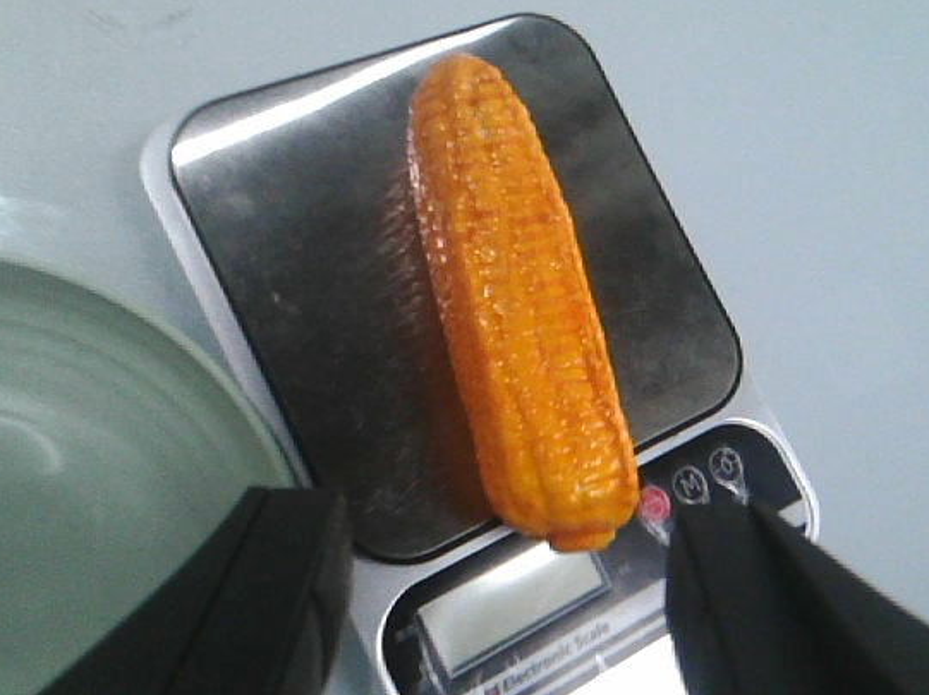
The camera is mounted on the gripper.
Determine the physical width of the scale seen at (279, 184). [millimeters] That'd be about 136 millimeters.
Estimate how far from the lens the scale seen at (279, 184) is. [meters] Approximately 0.235 meters.
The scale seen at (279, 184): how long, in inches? About 7.5 inches.
